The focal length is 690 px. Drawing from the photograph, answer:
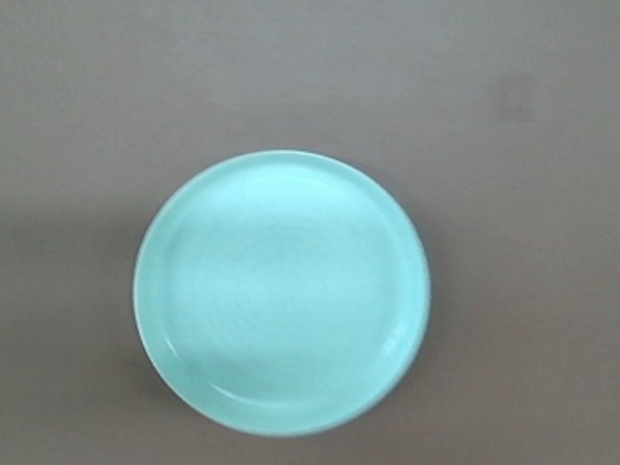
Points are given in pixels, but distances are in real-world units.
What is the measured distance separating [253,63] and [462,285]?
19.5cm

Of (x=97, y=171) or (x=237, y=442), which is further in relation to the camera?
(x=237, y=442)

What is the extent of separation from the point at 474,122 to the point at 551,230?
0.089 metres

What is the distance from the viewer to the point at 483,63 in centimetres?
43.5

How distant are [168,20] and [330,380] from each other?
0.811ft

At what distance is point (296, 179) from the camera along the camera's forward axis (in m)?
0.437

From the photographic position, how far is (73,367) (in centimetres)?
44.7

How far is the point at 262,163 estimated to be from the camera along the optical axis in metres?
0.433

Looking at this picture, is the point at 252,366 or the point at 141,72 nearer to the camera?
the point at 141,72

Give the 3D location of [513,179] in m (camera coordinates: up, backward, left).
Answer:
(0.034, -0.449, -0.131)

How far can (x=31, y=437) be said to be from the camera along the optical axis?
45.3cm

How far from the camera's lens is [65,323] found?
17.41 inches

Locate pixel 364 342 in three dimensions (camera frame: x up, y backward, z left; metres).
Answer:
(-0.074, -0.458, -0.036)

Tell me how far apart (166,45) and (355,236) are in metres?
0.162

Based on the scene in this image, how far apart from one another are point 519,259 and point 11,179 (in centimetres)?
32.7

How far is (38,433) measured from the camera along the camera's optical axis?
453 millimetres

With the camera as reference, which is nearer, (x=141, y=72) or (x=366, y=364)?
(x=141, y=72)

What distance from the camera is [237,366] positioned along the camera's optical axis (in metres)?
0.455

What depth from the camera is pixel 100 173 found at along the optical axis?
0.428 metres

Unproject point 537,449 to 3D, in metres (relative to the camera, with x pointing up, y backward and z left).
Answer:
(-0.156, -0.483, -0.163)

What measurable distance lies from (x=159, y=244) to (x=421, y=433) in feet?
0.727
